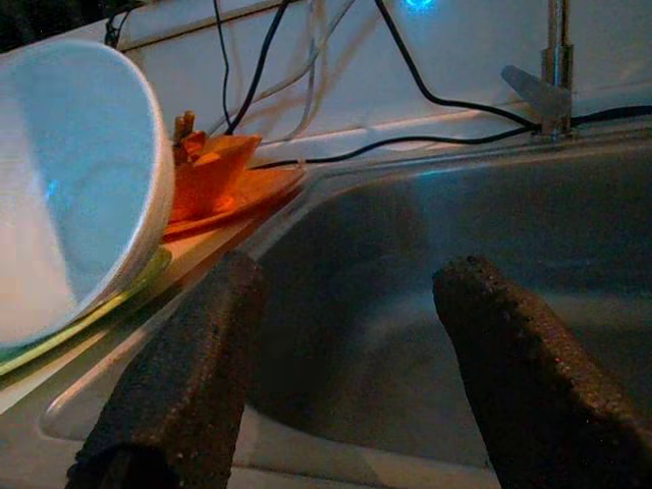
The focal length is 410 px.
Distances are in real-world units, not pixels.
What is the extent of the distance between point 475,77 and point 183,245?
364mm

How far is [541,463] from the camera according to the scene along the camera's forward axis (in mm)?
64

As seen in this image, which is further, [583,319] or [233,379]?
[583,319]

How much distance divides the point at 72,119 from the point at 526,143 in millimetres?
405

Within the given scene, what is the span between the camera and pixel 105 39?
0.552 metres

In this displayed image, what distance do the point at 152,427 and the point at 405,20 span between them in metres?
0.499

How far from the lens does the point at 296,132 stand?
555 mm

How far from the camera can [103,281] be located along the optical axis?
7.53 inches

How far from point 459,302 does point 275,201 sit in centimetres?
31.5

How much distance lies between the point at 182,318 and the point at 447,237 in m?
0.396

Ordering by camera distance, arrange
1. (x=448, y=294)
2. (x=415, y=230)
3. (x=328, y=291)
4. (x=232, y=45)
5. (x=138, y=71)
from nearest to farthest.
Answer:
(x=448, y=294) → (x=138, y=71) → (x=328, y=291) → (x=415, y=230) → (x=232, y=45)

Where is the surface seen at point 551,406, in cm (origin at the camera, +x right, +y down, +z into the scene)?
(3.4, 2.6, 6.1)

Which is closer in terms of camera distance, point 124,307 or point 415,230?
point 124,307

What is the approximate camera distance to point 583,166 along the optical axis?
1.241 ft

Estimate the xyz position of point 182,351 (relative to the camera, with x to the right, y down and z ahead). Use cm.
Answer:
(-2.3, 1.8, 6.4)

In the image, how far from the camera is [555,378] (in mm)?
60

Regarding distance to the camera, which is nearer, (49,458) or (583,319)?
(49,458)

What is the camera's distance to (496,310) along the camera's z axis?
0.075 m

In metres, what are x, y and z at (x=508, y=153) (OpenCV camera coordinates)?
(0.184, -0.085, 0.407)

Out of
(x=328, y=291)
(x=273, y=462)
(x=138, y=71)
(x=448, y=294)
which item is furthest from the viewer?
(x=328, y=291)

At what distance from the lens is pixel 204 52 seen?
1.767 feet

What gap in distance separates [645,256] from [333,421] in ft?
1.077

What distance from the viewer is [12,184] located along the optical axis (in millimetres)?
251
